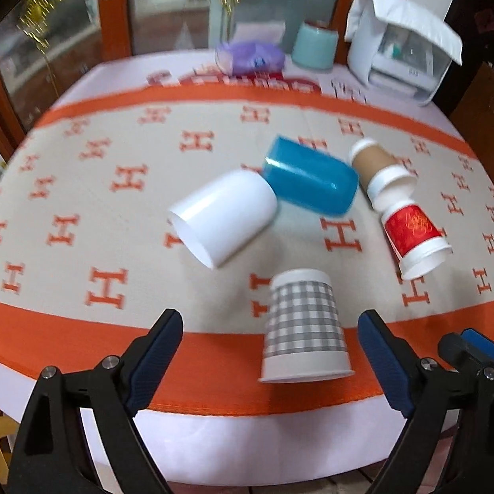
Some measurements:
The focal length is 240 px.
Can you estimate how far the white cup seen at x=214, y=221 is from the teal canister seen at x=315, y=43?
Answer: 55.4 cm
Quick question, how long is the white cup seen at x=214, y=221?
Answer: 10.0 cm
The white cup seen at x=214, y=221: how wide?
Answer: 6.6 cm
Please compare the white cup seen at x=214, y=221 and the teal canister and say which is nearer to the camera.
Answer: the white cup
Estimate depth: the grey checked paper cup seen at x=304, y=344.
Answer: 15.3 cm
